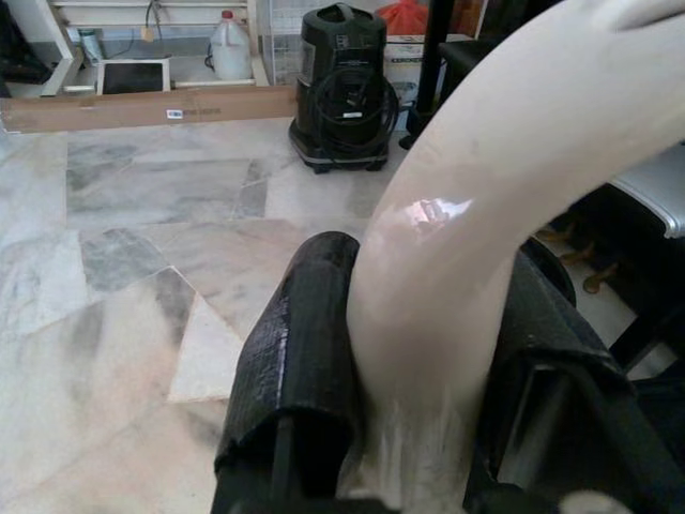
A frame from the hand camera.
The point at <329, 60> and the point at <572, 133>: which one is nearer to the camera?
Should be the point at <572, 133>.
what is distance of the point at <39, 174> to the camera
Use mm.
Maybe 1247 millimeters.
What's the distance from my viewpoint to the point at <435, 375>? Use mm.
It's 60 millimeters away.
Camera-wise, the point at <96, 416> or the point at <429, 34>, which is closer?
The point at <96, 416> is closest.
At what distance from the camera does the point at <42, 171> appear? Use mm.
1256 millimeters or so.
I want to know how far the point at <96, 416> is from the point at <329, 60>. Use mm.
Estimated: 958 millimeters.
